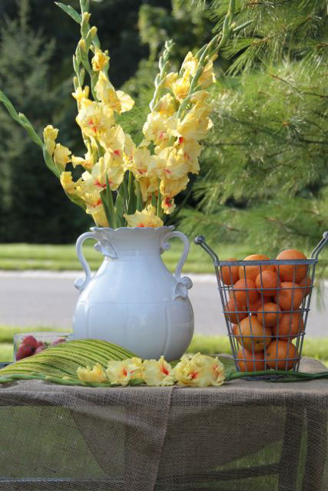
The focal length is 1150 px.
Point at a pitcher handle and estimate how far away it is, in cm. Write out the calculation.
Position in the image: (178, 269)
Opposite edges: (175, 231), (183, 298)
Apparent span = √((183 - 175)² + (298 - 231)²) = 67 px
Real span ≈ 15.6 cm
Depth = focal length × real span / apparent span = 1150 × 15.6 / 67 = 267.8 cm
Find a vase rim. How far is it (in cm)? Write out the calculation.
Position in the image: (134, 229)
Opposite edges: (90, 229), (174, 227)
Apparent span = √((174 - 90)² + (229 - 227)²) = 84 px
Real span ≈ 19.5 cm
Depth = focal length × real span / apparent span = 1150 × 19.5 / 84 = 267.0 cm
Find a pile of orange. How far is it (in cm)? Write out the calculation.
Position in the image: (266, 309)
Opposite edges: (263, 369), (269, 258)
Apparent span = √((269 - 263)² + (369 - 258)²) = 111 px
Real span ≈ 23.7 cm
Depth = focal length × real span / apparent span = 1150 × 23.7 / 111 = 245.5 cm
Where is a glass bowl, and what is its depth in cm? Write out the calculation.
Position in the image: (35, 342)
Opposite edges: (14, 349), (69, 333)
Apparent span = √((69 - 14)² + (349 - 333)²) = 57 px
Real span ≈ 13.7 cm
Depth = focal length × real span / apparent span = 1150 × 13.7 / 57 = 276.4 cm
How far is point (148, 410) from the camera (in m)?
2.142
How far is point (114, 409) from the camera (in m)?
2.154
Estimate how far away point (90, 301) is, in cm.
262.3
